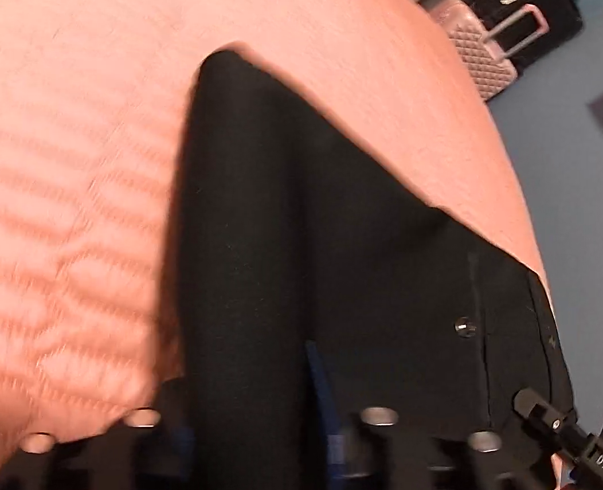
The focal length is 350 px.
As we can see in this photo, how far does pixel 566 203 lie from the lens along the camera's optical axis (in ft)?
3.370

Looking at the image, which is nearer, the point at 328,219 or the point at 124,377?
the point at 124,377

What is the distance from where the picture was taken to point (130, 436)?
64 mm

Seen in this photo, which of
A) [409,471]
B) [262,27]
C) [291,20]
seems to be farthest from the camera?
[291,20]

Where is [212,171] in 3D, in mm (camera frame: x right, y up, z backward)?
(-40, 34, -156)

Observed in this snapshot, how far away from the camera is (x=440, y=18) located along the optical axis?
118.2 cm

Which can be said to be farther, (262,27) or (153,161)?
(262,27)

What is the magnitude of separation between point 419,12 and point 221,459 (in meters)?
1.276

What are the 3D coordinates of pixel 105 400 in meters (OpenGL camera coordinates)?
(-0.076, -0.061, -0.115)

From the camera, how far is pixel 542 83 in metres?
1.183

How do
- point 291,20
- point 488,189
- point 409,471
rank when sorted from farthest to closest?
point 488,189
point 291,20
point 409,471

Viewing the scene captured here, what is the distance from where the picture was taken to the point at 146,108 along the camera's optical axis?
18.0cm

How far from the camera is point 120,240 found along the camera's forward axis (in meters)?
0.144

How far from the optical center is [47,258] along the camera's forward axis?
120 millimetres

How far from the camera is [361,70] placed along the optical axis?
1.269 feet

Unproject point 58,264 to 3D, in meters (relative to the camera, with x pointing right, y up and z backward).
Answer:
(-0.100, -0.007, -0.122)

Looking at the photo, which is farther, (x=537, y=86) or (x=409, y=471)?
(x=537, y=86)

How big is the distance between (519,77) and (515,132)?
1.017ft

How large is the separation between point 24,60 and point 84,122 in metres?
0.066

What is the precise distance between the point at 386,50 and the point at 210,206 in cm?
49.0

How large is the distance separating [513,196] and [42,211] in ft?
2.563

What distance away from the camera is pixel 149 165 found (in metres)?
0.168

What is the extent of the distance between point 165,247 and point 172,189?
0.033 m
